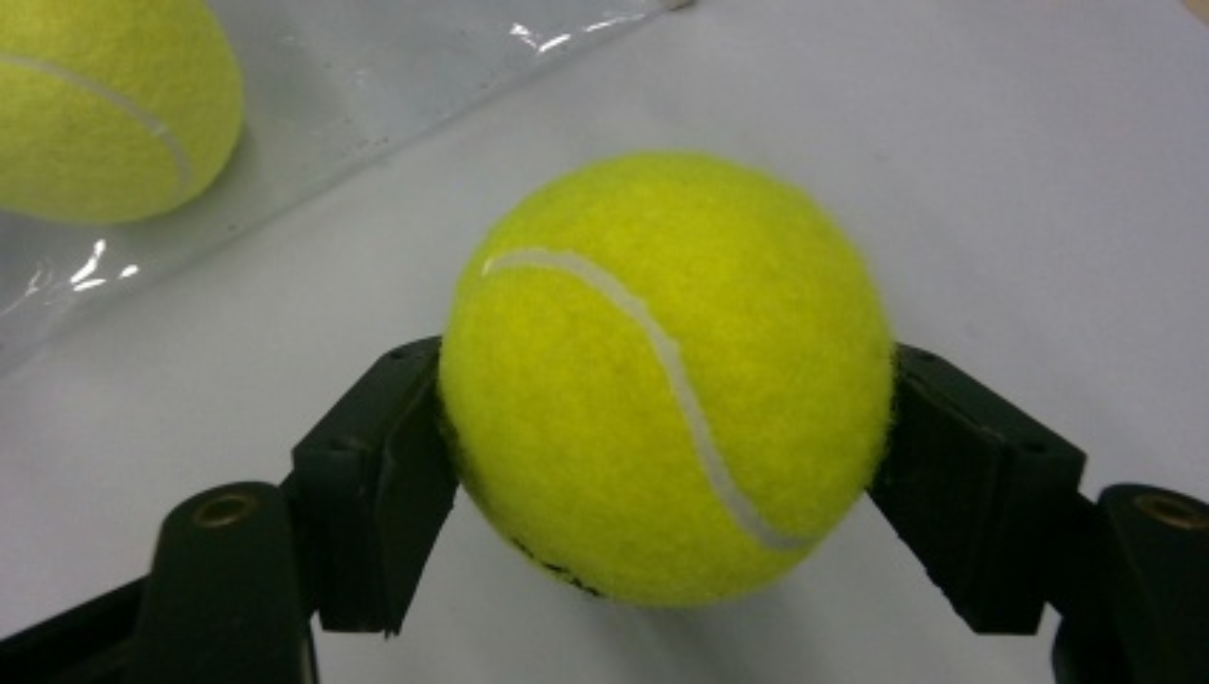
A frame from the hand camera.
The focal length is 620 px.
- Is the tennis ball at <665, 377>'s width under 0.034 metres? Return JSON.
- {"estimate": false}
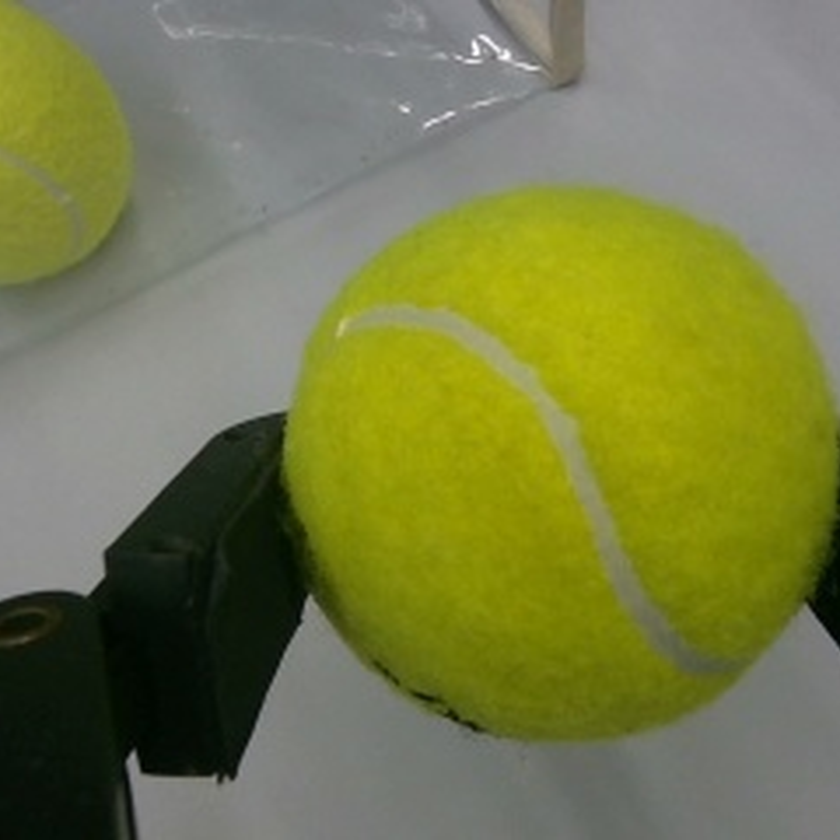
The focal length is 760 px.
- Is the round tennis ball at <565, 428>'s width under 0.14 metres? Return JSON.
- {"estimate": true}
